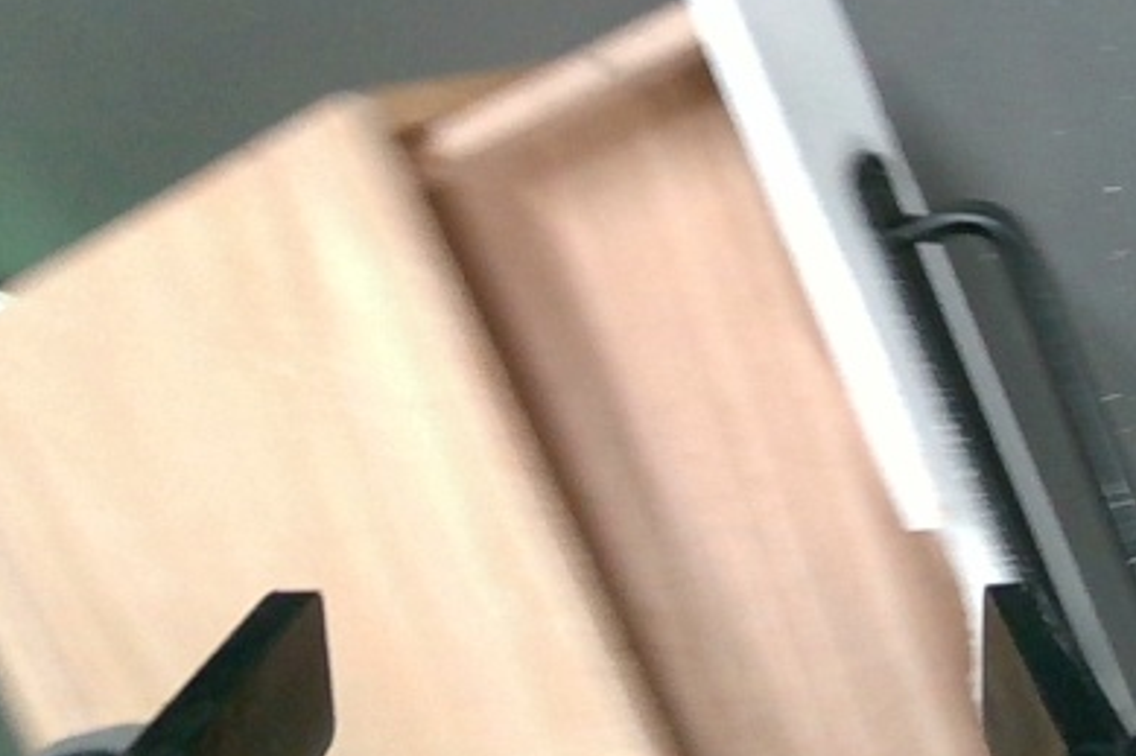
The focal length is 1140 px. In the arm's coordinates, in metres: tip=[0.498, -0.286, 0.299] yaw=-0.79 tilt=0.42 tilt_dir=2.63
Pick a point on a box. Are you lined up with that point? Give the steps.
Box: pixel (226, 401)
Going straight down, the gripper lands at: (879, 405)
Gap right in the picture ~ -0.191 m
Gap up in the picture ~ -0.016 m
Picture right, in the arm's axes = (cos(yaw), sin(yaw)) = (cos(-0.79), sin(-0.79)) = (0.704, -0.710)
Picture up, in the arm's axes = (-sin(yaw), cos(yaw)) = (0.710, 0.704)
Move = gap right * picture right + gap up * picture up = -0.191 * (0.704, -0.710) + (-0.016) * (0.710, 0.704) = (-0.146, 0.124) m
Goal = tip + move = (0.498, -0.286) + (-0.146, 0.124) = (0.352, -0.162) m
Length of the move = sqrt((-0.146)**2 + 0.124**2) = 0.192 m
Lined up (within 0.02 m)? 0.192 >= 0.02, so no
